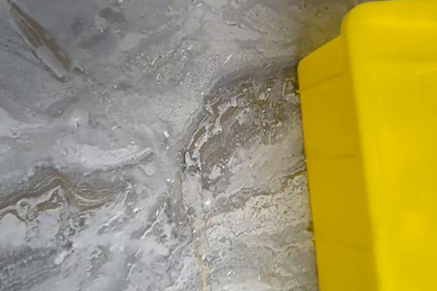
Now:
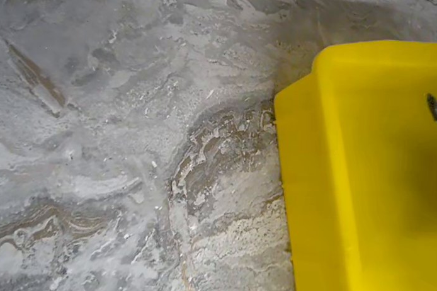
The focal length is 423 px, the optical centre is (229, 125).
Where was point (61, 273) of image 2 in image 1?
[66, 246]
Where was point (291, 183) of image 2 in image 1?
[315, 158]
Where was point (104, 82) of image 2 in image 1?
[112, 44]
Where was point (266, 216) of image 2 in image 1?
[286, 192]
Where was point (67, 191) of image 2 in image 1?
[73, 161]
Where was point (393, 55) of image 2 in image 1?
[435, 15]
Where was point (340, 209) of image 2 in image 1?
[369, 186]
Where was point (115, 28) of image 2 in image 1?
out of view
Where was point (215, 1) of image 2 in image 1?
out of view
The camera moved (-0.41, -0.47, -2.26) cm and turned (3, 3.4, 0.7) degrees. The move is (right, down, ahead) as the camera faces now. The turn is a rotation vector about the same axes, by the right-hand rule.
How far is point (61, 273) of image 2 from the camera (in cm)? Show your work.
Same point in image 1: (66, 246)
Lens distortion: small, but non-square pixels can throw off triangulation
Depth by eye ≈ 24.2 cm
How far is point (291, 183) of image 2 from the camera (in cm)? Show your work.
Same point in image 1: (315, 158)
Lens distortion: small
Without the rotation = (315, 158) rotated by (-3, -3.4, -0.7) degrees = (290, 179)
Shift in y = 179 − 183 = -4 px, too small to triangulate
Depth by eye ≈ 29.0 cm
